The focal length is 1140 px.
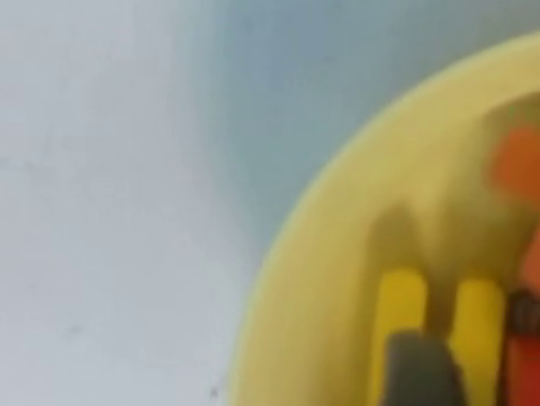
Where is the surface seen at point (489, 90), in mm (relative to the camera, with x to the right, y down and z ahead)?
(34, -17, 175)

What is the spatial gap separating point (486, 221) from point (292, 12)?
0.172ft

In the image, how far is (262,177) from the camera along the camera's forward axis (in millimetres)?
216

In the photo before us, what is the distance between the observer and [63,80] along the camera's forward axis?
220 mm

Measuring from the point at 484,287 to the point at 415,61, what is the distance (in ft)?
0.144

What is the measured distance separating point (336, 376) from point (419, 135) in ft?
0.154

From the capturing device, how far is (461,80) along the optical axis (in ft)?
0.551

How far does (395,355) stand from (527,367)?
0.275 feet

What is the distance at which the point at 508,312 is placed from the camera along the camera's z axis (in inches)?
7.86

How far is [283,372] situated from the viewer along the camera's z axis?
0.189 meters

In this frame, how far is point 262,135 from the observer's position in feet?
0.705

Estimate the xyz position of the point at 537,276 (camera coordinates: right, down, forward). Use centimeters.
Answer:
(4.3, 1.2, 18.5)

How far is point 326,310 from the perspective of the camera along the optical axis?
19.7 cm

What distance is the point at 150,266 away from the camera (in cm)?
22.0

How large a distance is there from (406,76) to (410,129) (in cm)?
3.3

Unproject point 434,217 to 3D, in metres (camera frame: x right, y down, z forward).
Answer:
(0.029, 0.003, 0.203)

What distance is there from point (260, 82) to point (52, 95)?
0.041 m

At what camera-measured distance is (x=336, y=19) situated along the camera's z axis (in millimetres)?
211
